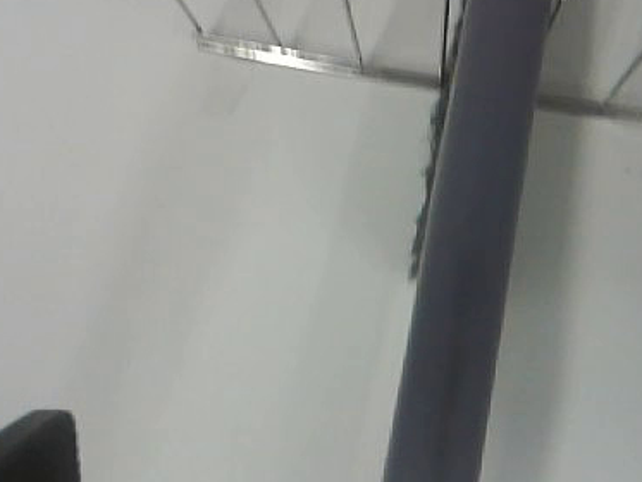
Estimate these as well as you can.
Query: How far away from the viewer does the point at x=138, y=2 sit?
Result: 16.3 inches
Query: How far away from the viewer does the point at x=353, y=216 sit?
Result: 15.4 inches
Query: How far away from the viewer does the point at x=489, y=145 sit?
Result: 10.2 inches
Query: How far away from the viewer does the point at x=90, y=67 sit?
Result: 16.3 inches
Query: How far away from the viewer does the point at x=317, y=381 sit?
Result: 15.3 inches
